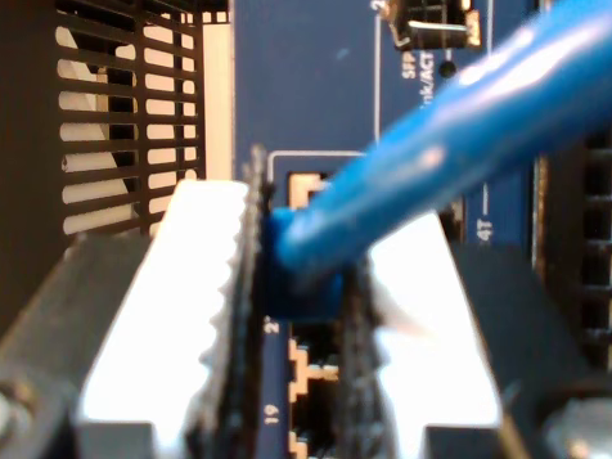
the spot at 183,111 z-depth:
48.2 cm.
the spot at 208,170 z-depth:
53.6 cm.
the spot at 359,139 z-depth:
11.0 cm.
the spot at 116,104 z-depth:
39.3 cm.
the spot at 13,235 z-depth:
31.5 cm.
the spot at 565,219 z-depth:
9.5 cm.
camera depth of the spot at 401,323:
7.7 cm.
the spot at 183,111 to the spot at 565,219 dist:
40.8 cm.
